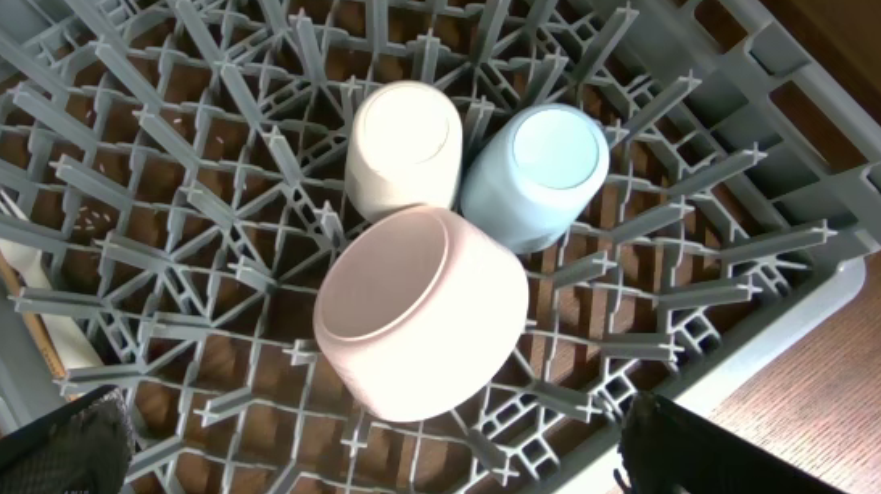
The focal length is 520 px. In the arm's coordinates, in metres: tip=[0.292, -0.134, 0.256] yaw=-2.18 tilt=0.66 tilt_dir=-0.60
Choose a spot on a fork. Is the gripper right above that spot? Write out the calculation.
Fork: pixel (78, 354)
Spot straight below the gripper: (380, 376)
Offset right in the picture ≈ -0.195 m
Offset up in the picture ≈ 0.008 m
Picture right, in the arm's axes = (cos(yaw), sin(yaw)) = (cos(-2.18), sin(-2.18)) = (-0.572, -0.820)
Picture up, in the arm's axes = (-sin(yaw), cos(yaw)) = (0.820, -0.572)
Move = offset right × picture right + offset up × picture up = -0.195 × (-0.572, -0.820) + 0.008 × (0.820, -0.572) = (0.118, 0.155) m
New position = tip + move = (0.292, -0.134) + (0.118, 0.155) = (0.410, 0.021) m
Distance to move = √(0.118² + 0.155²) = 0.195 m
Lined up (within 0.02 m)? 0.195 ≥ 0.02, so no
